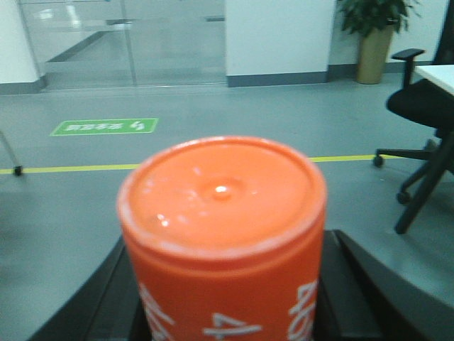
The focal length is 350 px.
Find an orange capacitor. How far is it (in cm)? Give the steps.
Pixel: (221, 214)
Opposite edges: (124, 238), (322, 238)
Size in the image = 322 - 124 = 198 px
Physical size ≈ 4.3 cm
Depth = focal length * physical size / size in the image = 350 * 4.3 / 198 = 7.6 cm
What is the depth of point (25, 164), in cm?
217.8
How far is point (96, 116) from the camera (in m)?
2.825
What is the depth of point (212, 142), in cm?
10.0
